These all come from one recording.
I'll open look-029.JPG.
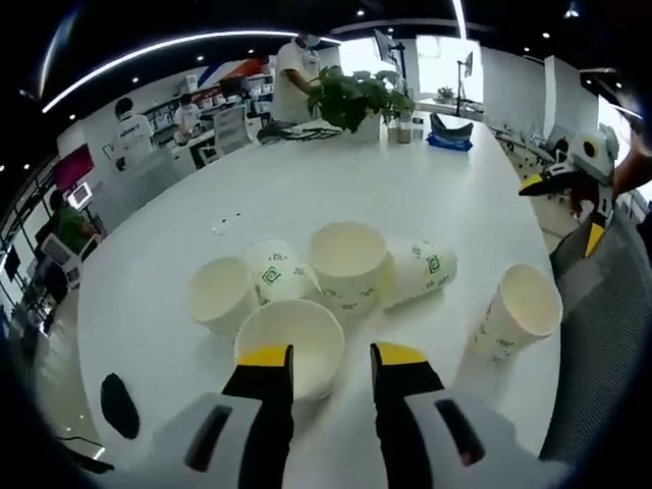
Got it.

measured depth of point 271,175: 575 mm
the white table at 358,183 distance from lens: 466 mm
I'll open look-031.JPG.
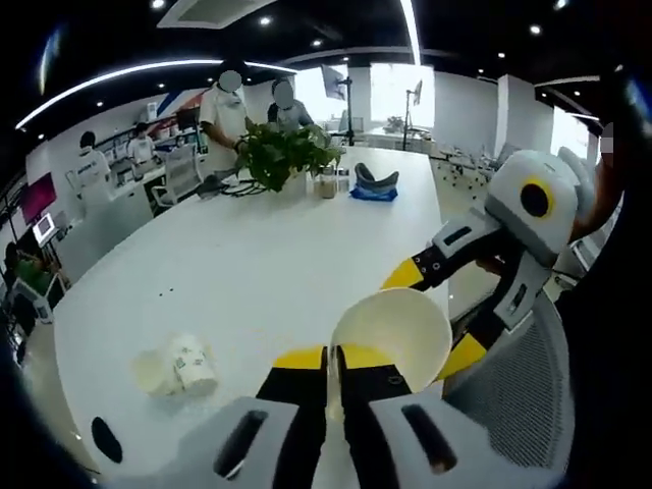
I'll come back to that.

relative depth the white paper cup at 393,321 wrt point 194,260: -392 mm
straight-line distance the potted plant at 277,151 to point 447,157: 4522 mm
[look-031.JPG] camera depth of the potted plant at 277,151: 657 mm
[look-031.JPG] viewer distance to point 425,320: 121 mm
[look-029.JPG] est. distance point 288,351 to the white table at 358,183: 424 mm
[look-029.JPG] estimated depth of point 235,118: 1854 mm
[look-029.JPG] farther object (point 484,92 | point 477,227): point 484,92
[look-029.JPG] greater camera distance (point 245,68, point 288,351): point 245,68
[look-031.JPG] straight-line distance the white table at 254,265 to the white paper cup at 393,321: 435 mm
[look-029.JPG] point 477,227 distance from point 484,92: 5371 mm
